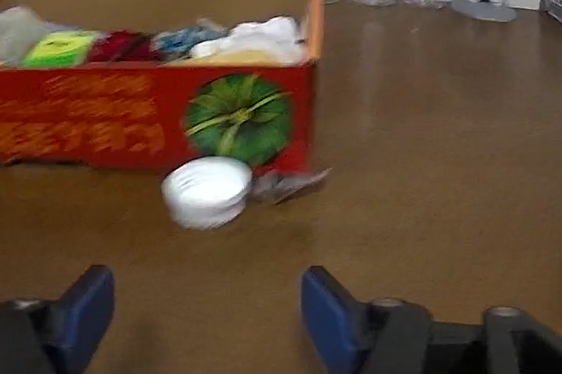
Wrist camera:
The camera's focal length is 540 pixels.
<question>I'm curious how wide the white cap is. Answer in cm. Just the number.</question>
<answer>4.7</answer>
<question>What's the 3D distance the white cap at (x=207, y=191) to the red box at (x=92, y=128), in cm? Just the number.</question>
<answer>8.2</answer>
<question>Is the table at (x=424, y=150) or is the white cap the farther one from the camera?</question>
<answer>table</answer>
